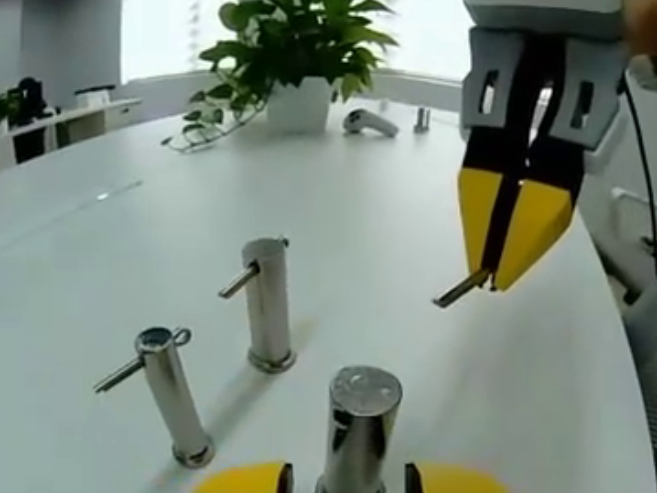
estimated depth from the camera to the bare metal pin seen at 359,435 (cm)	9.6
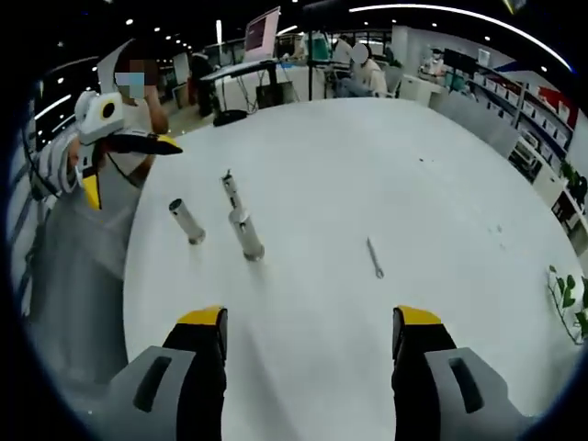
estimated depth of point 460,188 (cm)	29.3
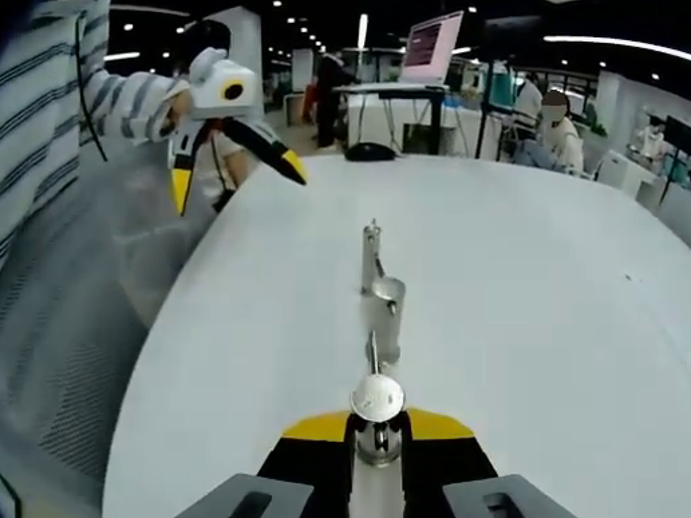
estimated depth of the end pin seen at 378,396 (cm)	10.7
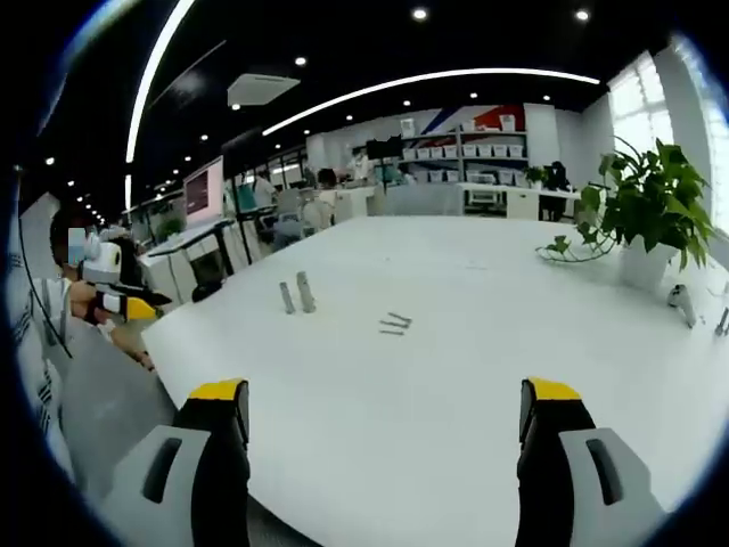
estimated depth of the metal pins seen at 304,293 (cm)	42.8
